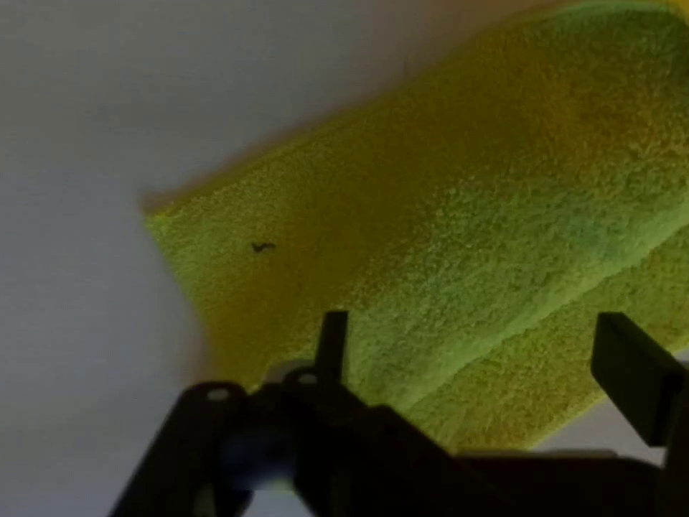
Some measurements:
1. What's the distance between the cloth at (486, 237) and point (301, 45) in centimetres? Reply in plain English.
The cloth at (486, 237) and point (301, 45) are 10.0 cm apart.
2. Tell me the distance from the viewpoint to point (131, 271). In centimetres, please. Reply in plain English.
Point (131, 271) sits 23.6 cm from the camera.
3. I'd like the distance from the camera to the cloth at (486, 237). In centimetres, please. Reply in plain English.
The z-distance from the camera to the cloth at (486, 237) is 19.6 cm.
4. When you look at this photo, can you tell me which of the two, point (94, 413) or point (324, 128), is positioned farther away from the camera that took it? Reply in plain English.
Comparing how far point (94, 413) and point (324, 128) are from the camera, the farther is point (94, 413).
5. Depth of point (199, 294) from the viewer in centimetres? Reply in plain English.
The estimated depth of point (199, 294) from the camera is 23.1 cm.
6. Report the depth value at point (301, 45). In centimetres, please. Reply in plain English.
In this image, the depth of point (301, 45) is roughly 19.8 cm.
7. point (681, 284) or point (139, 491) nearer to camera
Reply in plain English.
In the depth comparison of point (681, 284) and point (139, 491), the closer one is point (139, 491).
